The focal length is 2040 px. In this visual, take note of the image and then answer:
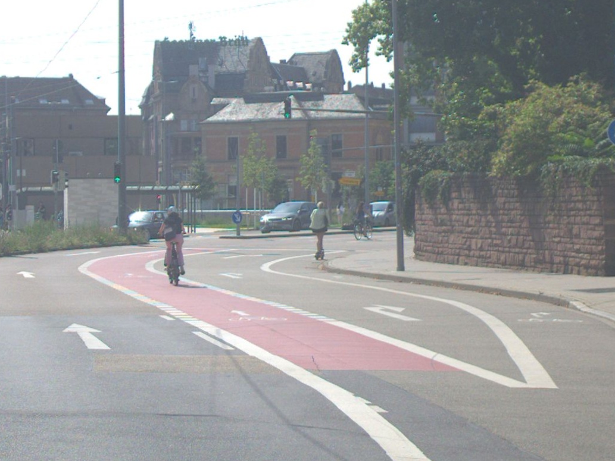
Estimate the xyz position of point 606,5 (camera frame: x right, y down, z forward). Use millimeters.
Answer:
(7716, -5792, 53248)

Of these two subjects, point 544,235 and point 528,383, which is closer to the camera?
point 528,383

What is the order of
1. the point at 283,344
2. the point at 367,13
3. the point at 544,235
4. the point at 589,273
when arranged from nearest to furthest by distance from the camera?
the point at 283,344 < the point at 589,273 < the point at 544,235 < the point at 367,13

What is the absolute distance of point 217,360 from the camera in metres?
19.9

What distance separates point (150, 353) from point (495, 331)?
232 inches

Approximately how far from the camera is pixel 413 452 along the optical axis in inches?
516

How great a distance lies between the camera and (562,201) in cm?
4641

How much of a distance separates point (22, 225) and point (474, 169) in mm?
19099

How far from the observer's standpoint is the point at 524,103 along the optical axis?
48.3 metres

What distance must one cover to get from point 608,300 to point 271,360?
1313 cm

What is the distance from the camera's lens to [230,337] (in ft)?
75.3

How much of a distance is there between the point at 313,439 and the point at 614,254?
97.3ft

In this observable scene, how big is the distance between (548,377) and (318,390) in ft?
9.81

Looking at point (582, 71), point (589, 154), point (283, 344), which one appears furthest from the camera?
point (582, 71)

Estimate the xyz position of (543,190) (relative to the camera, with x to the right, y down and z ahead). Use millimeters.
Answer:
(5481, -941, 47756)

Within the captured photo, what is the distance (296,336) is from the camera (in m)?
23.1

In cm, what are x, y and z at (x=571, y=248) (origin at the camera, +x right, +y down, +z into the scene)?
(587, 40, 4567)

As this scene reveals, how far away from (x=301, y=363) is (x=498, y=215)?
32638 millimetres

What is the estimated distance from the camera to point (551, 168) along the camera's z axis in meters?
47.0

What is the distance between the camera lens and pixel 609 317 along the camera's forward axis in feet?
91.9

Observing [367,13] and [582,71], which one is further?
[367,13]

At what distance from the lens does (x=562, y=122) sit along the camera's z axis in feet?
154
